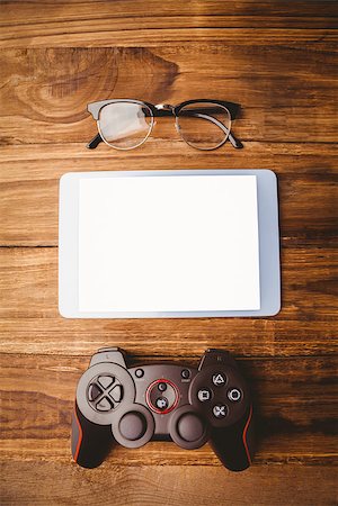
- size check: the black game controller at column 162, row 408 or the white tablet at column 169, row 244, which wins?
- That's the white tablet.
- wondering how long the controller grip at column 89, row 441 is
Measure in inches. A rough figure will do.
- Maybe 2 inches.
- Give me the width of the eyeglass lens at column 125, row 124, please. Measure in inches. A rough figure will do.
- I'd estimate 2 inches.
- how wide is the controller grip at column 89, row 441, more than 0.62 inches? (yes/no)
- yes
